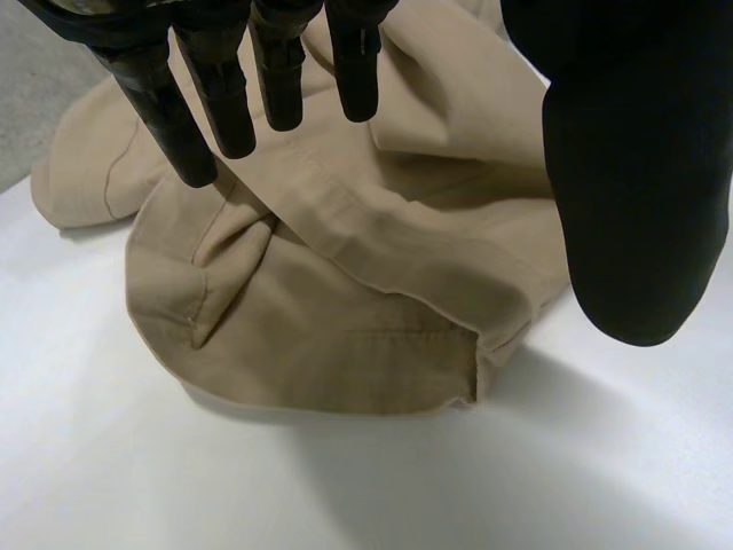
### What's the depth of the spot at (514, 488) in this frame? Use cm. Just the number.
17.7

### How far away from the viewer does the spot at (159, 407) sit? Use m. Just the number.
0.243

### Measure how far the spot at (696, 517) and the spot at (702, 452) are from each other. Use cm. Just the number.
2.4

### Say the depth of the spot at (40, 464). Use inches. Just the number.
9.5

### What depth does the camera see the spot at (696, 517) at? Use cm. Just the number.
15.8

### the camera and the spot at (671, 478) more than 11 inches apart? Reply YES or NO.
NO.

